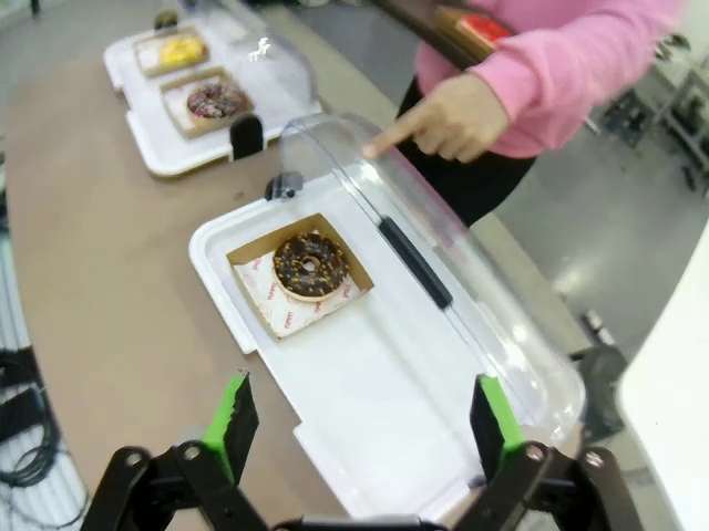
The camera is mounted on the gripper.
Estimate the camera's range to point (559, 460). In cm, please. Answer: 9 cm.
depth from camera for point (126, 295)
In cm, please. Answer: 46 cm.
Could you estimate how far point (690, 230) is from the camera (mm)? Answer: 2481 mm.
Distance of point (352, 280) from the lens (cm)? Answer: 52 cm.
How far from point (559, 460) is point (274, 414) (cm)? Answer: 39 cm.
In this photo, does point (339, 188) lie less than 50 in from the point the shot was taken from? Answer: Yes.
